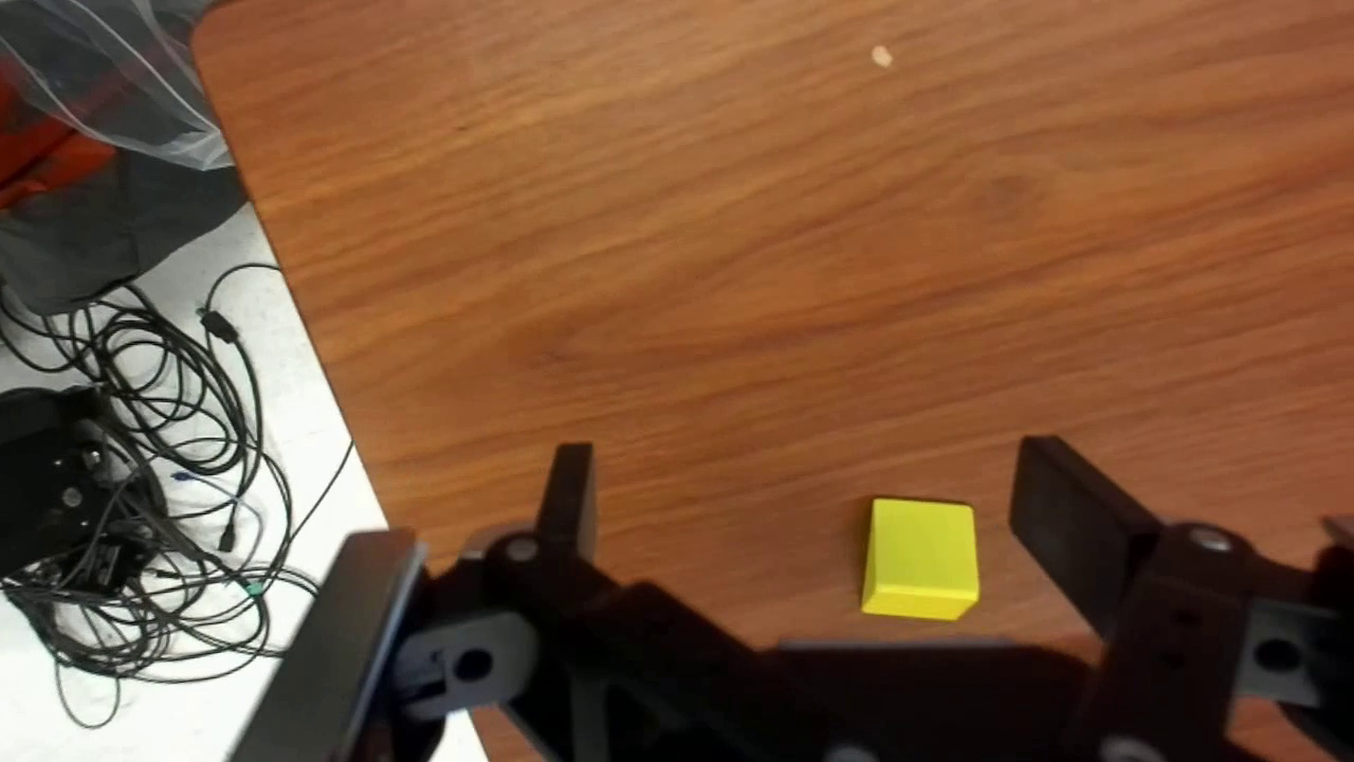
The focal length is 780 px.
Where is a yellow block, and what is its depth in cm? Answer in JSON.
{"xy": [923, 551], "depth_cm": 24.2}
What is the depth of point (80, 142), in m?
0.807
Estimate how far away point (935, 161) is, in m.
0.219
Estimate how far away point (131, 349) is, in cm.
115.4
